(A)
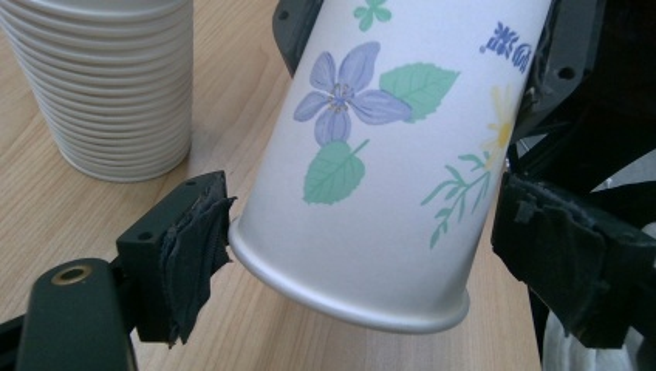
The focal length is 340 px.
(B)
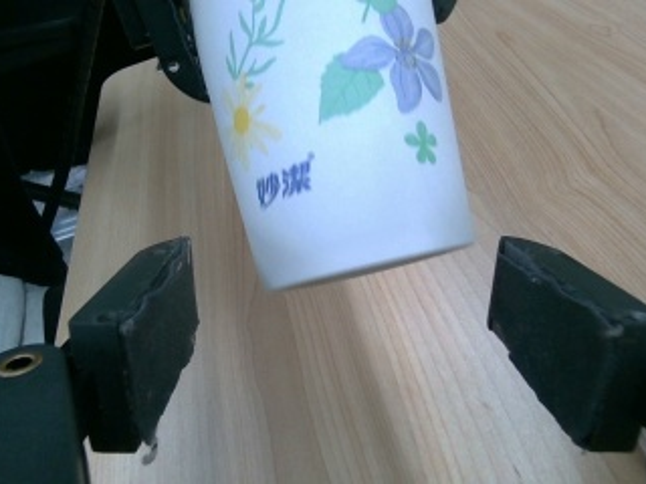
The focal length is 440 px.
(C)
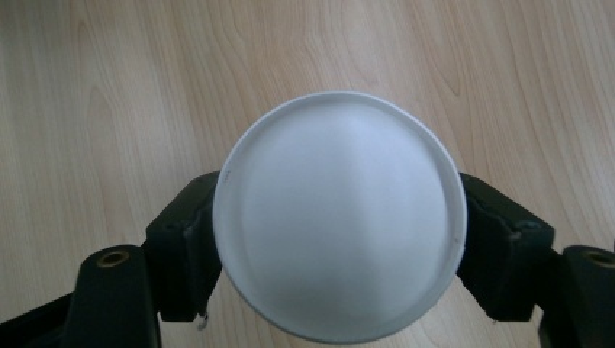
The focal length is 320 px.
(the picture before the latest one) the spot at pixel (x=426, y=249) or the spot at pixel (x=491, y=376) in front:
The spot at pixel (x=426, y=249).
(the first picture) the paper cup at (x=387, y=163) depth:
2.8 inches.
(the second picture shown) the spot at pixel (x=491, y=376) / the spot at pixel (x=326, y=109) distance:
5.9 inches.
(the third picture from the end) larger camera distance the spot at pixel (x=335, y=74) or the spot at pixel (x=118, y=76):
The spot at pixel (x=118, y=76).
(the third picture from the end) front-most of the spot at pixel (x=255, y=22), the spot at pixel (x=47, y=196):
The spot at pixel (x=47, y=196).
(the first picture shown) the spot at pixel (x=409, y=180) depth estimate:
2.7 inches.
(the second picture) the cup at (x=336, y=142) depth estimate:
3.5 inches.
